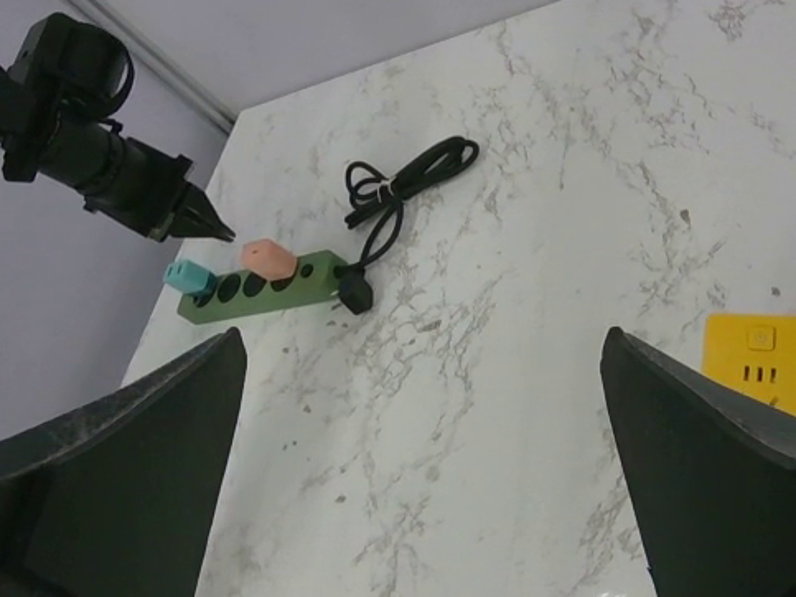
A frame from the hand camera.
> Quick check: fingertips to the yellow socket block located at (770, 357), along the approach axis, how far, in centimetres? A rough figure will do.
9 cm
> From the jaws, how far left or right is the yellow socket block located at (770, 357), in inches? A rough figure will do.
Right by 7 in
